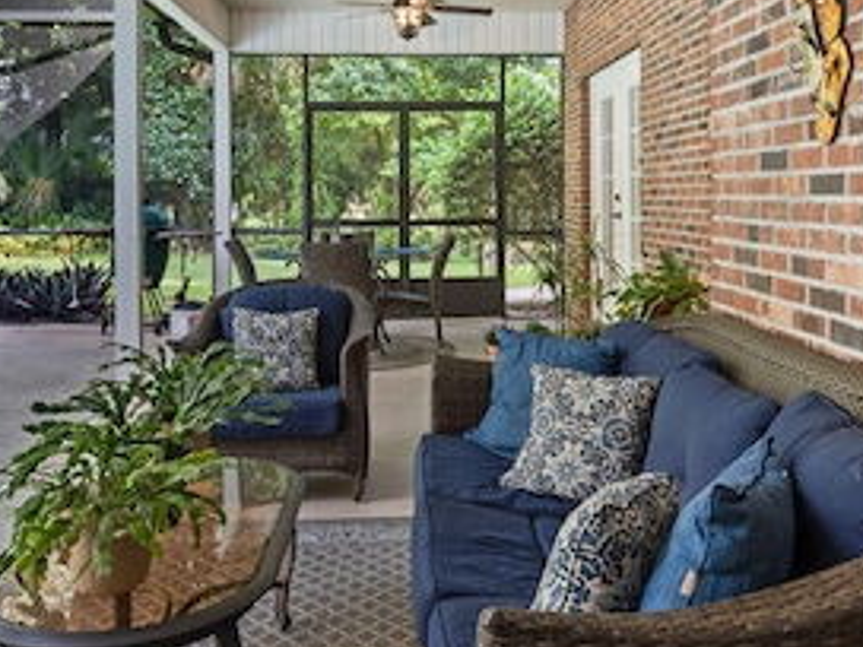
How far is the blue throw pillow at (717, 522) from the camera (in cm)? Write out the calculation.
Endpoints: (638, 609), (790, 474)
Physical size ≈ 30.7 cm
Apparent size = √((790 − 638)² + (609 − 474)²) = 203 px
Focal length ≈ 970 px
Depth = focal length × physical size ÷ apparent size = 970 × 30.7 ÷ 203 = 146.7 cm
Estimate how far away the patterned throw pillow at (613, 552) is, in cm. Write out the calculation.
Endpoints: (637, 474), (582, 614)
Physical size ≈ 24.9 cm
Apparent size = √((637 − 582)² + (614 − 474)²) = 150 px
Depth = focal length × physical size ÷ apparent size = 970 × 24.9 ÷ 150 = 161.0 cm
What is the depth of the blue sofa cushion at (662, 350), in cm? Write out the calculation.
Endpoints: (606, 343), (718, 359)
Physical size ≈ 33.8 cm
Apparent size = √((718 − 606)² + (359 − 343)²) = 113 px
Depth = focal length × physical size ÷ apparent size = 970 × 33.8 ÷ 113 = 290.1 cm
